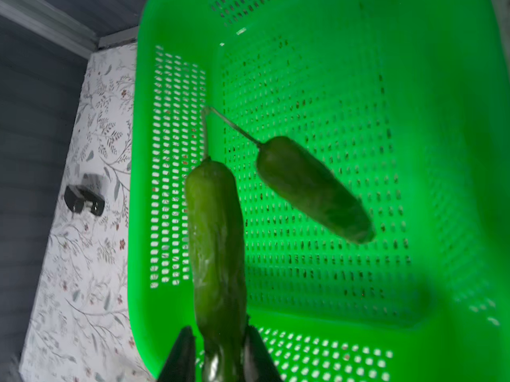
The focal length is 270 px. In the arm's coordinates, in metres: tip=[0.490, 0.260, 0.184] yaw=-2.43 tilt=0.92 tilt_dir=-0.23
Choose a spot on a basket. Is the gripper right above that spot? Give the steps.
Basket: at (343, 52)
Going straight down, the gripper lands at: (344, 294)
Offset right in the picture: about 0.020 m
Offset up in the picture: about 0.201 m
Picture right, in the arm's axes = (cos(yaw), sin(yaw)) = (cos(-2.43), sin(-2.43)) = (-0.757, -0.653)
Picture up, in the arm's axes = (-sin(yaw), cos(yaw)) = (0.653, -0.757)
Move = offset right * picture right + offset up * picture up = 0.020 * (-0.757, -0.653) + 0.201 * (0.653, -0.757) = (0.116, -0.165) m
Target = tip + move = (0.490, 0.260) + (0.116, -0.165) = (0.606, 0.095) m
Length of the move = sqrt(0.116^2 + (-0.165)^2) = 0.202 m
Lined up (within 0.02 m)? 0.202 >= 0.02, so no
